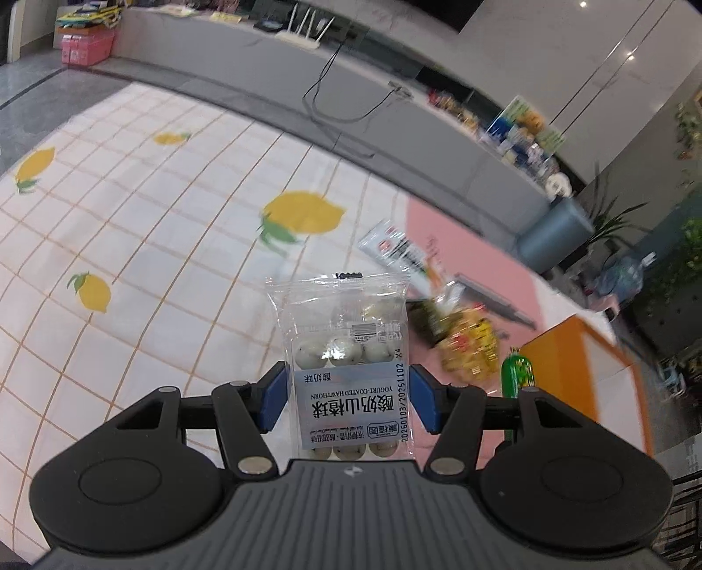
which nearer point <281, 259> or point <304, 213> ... Point <281, 259>
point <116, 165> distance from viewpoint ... 280mm
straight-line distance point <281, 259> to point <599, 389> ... 517mm
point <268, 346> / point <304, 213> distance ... 172mm
